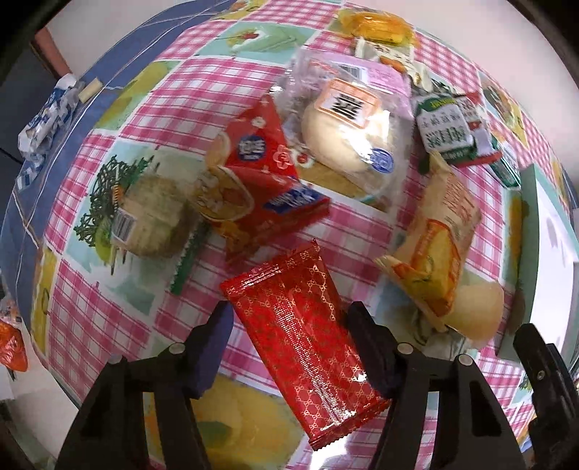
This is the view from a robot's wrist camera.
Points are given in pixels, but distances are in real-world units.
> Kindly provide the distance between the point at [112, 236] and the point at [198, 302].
75 millimeters
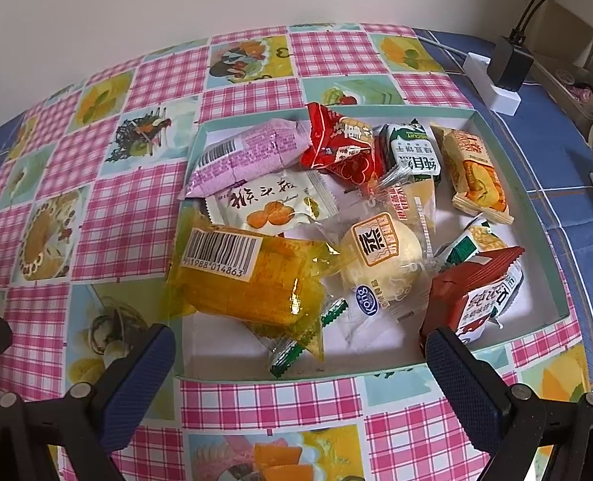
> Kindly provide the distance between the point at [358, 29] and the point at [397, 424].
526 millimeters
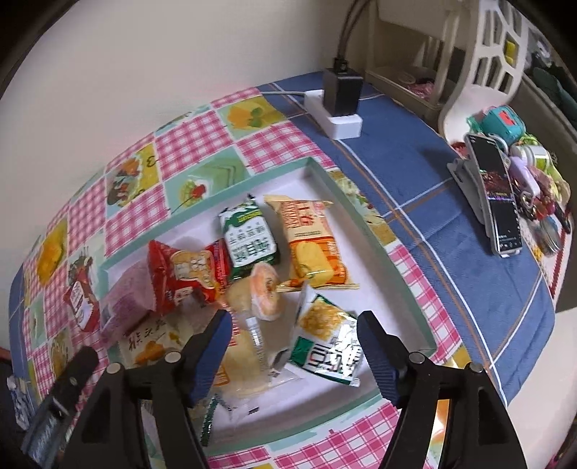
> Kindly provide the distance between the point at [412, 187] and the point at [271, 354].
247 millimeters
